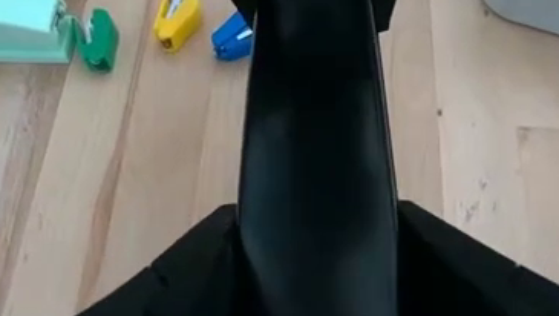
In the comparison between the spot at column 481, row 252 and the spot at column 39, row 63, the closer to the camera is the spot at column 481, row 252.
